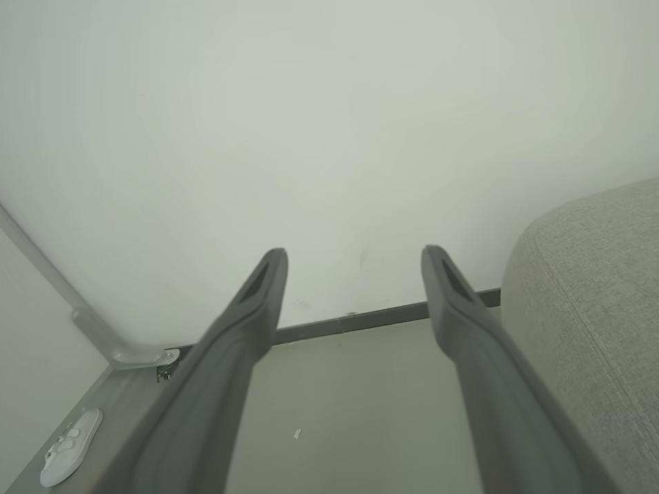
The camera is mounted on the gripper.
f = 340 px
At what distance from the camera does the surface at 384,209 appear?
A. 61.7 cm
B. 118.2 cm
A
dist the surface at 279,206 to the surface at 468,158?
A. 34.1 cm
B. 16.1 cm
C. 72.1 cm
D. 152.7 cm
A
Give me the range from the camera to the surface at 456,101.
A. 18.2 cm
B. 30.1 cm
C. 11.0 cm
D. 49.7 cm
D
Along the viewing direction, how far away is the surface at 351,289?
A. 73.6 cm
B. 121.6 cm
C. 44.6 cm
D. 27.0 cm
A
Depth to the surface at 88,386, please.
A. 120.4 cm
B. 83.3 cm
C. 39.9 cm
D. 57.7 cm
B
Estimate the distance from the camera to the surface at 279,206.
A. 17.3 cm
B. 64.2 cm
C. 33.4 cm
B
Judging from the image, how far is the surface at 456,101 from the surface at 88,386?
A. 207.7 cm
B. 101.6 cm
C. 24.3 cm
D. 49.7 cm
B
Which is the closer of the two, the surface at 468,158 or the surface at 586,406?
A. the surface at 468,158
B. the surface at 586,406
B
